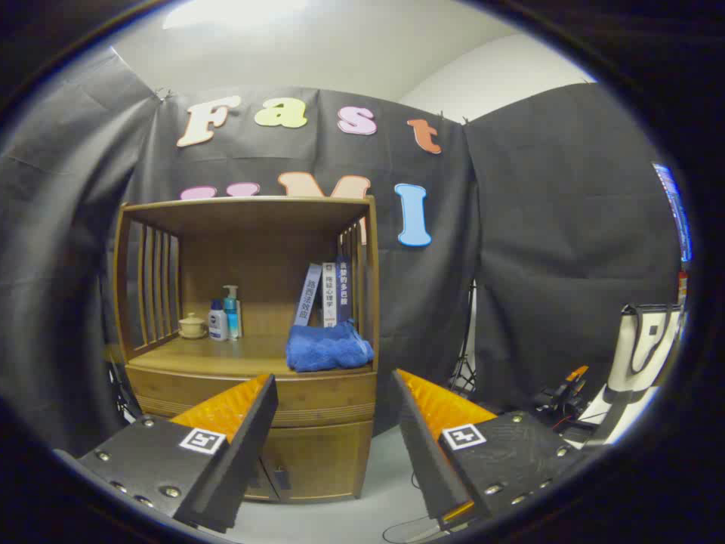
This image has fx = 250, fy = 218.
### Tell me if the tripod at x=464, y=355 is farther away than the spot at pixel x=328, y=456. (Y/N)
Y

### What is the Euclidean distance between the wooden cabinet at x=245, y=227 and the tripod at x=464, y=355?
Estimated: 125.8 centimeters.

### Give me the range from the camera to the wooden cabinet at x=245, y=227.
Depth: 64.1 centimeters.

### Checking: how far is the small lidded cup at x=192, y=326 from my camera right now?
57.8 centimeters.

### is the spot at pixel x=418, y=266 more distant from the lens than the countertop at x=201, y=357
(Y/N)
Y

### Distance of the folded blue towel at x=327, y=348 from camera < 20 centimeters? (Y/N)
N

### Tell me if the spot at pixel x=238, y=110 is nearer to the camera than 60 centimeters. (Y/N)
N

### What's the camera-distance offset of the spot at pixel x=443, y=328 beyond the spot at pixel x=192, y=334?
Just about 49.7 centimeters.

